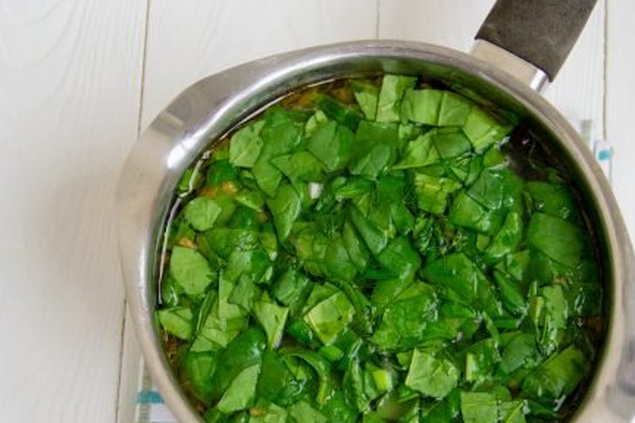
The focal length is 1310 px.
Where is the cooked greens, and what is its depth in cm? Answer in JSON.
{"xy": [381, 291], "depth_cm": 48.1}
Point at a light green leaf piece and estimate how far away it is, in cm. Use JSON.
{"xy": [557, 238], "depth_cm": 48.4}
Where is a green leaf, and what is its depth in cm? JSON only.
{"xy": [463, 281], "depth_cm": 47.8}
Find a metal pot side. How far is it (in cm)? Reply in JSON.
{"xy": [372, 59], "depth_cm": 47.9}
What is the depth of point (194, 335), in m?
0.484
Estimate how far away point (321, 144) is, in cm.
48.6
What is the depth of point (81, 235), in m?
0.557
